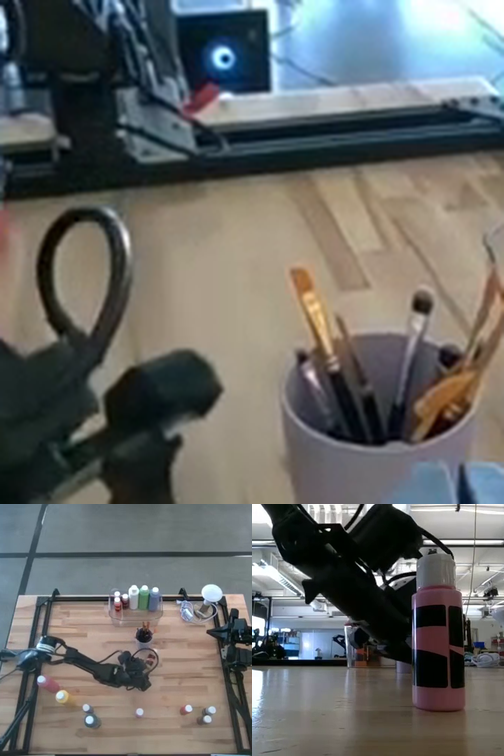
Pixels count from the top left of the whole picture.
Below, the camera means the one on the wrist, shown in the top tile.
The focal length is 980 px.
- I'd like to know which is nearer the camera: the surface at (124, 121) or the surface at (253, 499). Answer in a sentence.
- Of the surface at (124, 121) and the surface at (253, 499), the camera is closer to the surface at (253, 499).
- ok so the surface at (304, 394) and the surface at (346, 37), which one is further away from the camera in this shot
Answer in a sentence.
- Comparing the surface at (304, 394) with the surface at (346, 37), the object at greater depth is the surface at (346, 37).
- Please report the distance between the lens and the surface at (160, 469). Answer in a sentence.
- Seen from the camera, the surface at (160, 469) lies at a depth of 42.3 cm.
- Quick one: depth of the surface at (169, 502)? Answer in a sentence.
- From the viewpoint of this photo, the surface at (169, 502) is 42.3 cm away.
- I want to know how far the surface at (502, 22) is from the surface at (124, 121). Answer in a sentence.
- The straight-line distance between the surface at (502, 22) and the surface at (124, 121) is 311.9 cm.
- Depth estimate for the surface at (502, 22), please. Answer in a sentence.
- In this image, the depth of the surface at (502, 22) is roughly 368.7 cm.
